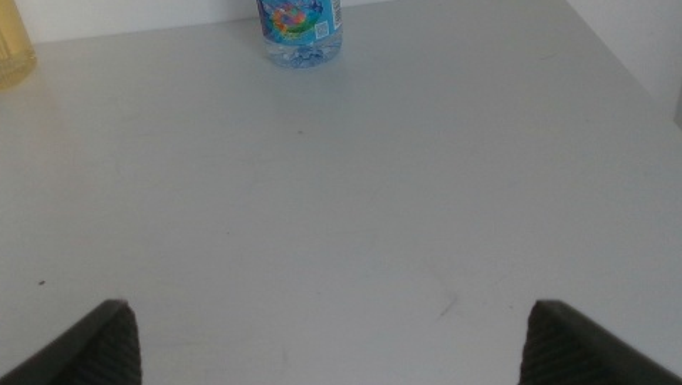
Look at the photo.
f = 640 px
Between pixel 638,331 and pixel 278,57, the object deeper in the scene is pixel 278,57.
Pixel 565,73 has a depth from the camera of 47.2 centimetres.
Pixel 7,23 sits 53.0 centimetres from the camera.
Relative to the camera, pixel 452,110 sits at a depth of 44.4 centimetres.
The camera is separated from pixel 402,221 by 35.8 centimetres.
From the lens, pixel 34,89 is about 53.2 centimetres away.
